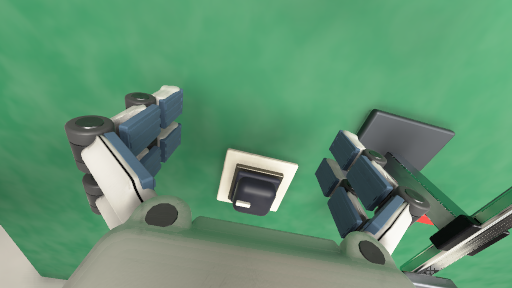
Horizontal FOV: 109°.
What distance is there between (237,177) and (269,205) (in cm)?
5.8

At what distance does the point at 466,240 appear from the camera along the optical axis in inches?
5.71

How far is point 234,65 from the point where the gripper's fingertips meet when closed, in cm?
9.7

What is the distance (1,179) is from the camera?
300mm

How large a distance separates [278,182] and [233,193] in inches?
2.70

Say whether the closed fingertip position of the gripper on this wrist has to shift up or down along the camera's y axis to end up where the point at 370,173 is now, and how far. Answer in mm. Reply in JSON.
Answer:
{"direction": "down", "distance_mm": 23}

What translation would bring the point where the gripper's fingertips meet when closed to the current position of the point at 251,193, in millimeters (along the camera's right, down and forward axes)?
(-7, 70, 89)

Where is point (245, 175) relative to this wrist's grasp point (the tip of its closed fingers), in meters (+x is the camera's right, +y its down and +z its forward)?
(-0.016, 0.049, 0.101)

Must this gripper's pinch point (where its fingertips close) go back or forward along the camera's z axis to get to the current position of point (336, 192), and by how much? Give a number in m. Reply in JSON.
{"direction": "back", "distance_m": 0.020}

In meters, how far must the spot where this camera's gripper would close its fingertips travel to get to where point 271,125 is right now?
0.090

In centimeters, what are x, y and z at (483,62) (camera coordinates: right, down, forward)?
(23.7, -8.5, 19.1)

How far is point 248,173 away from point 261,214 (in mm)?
62

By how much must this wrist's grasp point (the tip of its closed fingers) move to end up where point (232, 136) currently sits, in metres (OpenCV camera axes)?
(-0.033, -0.004, 0.097)

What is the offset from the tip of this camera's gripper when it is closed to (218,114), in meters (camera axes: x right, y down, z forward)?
(-0.048, -0.031, 0.081)

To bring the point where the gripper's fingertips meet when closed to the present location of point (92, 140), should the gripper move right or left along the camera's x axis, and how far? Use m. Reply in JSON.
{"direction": "left", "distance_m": 0.063}

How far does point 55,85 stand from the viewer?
216 millimetres

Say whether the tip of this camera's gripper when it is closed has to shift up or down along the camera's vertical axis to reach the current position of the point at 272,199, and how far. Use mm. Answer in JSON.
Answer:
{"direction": "down", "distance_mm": 80}

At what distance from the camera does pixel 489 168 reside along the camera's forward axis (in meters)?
0.262

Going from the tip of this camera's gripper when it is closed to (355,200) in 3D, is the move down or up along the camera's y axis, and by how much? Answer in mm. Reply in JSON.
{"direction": "down", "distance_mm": 43}

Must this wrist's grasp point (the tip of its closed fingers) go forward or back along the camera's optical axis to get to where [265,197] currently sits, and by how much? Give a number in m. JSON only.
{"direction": "forward", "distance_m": 0.092}
